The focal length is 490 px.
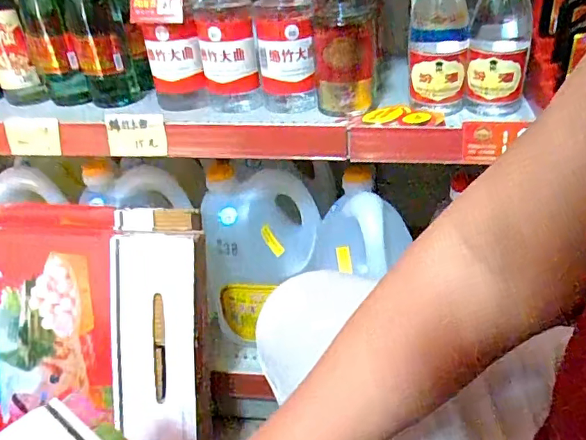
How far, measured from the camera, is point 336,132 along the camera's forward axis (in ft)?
1.937

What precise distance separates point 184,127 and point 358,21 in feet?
0.861

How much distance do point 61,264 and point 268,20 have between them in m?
0.408

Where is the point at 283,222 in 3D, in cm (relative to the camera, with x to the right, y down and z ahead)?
(-1.2, 0.4, 74.6)

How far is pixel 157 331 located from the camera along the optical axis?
26.13 inches

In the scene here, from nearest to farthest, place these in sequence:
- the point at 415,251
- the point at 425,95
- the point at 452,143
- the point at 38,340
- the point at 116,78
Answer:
the point at 415,251
the point at 452,143
the point at 425,95
the point at 38,340
the point at 116,78

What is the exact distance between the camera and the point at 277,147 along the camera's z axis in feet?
2.027

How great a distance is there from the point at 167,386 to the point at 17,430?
227mm

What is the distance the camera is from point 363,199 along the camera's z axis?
2.125 feet

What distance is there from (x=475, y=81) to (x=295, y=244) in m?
0.350

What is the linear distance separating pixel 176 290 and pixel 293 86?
0.311 meters

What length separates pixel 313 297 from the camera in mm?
503

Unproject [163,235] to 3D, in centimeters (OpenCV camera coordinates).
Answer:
(-16.7, 1.9, 67.2)

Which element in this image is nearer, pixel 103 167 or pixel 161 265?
pixel 161 265

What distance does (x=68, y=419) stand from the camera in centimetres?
46.1

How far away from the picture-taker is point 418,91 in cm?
61.8

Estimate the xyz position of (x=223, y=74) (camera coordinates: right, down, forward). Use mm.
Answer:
(-92, -196, 667)

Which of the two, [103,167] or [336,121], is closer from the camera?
[336,121]

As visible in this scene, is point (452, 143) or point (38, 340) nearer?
point (452, 143)

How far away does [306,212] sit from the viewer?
74.8cm

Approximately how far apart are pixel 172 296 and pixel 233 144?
0.211 m

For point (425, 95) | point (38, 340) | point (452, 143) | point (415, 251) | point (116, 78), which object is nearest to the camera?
point (415, 251)

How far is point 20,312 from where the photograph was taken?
0.684 meters
